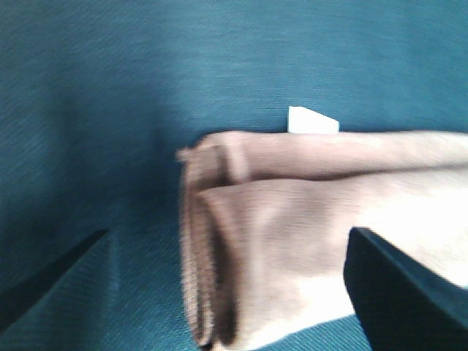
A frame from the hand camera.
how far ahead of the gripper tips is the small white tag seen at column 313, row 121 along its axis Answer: Roughly 8.4 centimeters.
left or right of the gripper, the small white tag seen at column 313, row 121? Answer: Right, as far as I can tell.
